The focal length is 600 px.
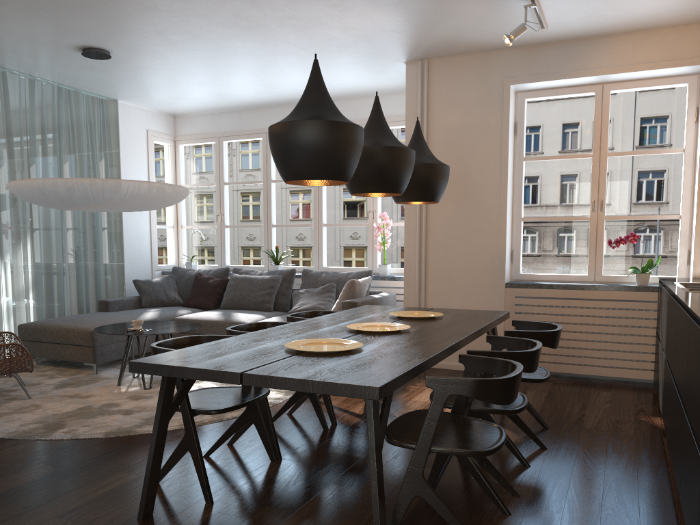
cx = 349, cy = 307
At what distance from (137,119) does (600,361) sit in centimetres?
576

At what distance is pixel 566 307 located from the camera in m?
5.12

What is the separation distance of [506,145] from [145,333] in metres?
3.35

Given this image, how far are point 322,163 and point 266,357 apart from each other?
2.72 feet

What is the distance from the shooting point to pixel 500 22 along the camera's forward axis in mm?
4490

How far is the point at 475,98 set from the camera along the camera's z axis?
5.26 m

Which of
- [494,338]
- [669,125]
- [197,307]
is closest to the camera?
[494,338]

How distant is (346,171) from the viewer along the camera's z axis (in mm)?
2528

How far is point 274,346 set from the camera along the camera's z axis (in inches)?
109

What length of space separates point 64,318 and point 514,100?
15.3 ft

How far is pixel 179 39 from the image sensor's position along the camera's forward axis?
488 cm

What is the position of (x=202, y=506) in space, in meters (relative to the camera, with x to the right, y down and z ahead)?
(-0.65, 0.87, 2.66)

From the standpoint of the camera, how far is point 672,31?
461 centimetres

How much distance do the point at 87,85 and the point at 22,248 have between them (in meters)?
1.84

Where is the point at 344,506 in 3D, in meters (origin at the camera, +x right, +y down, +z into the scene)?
(-0.02, 0.87, 2.66)

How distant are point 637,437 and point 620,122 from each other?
5390 cm

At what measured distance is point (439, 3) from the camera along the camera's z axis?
4145mm

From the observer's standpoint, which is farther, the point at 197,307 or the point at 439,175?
the point at 197,307

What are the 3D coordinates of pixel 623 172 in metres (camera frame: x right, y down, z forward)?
(22.85, -11.33, 50.59)

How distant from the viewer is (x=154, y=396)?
4527 mm

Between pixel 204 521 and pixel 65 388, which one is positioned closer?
pixel 204 521

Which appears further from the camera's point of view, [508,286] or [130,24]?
[508,286]

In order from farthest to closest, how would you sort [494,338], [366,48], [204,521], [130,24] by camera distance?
[366,48]
[130,24]
[494,338]
[204,521]
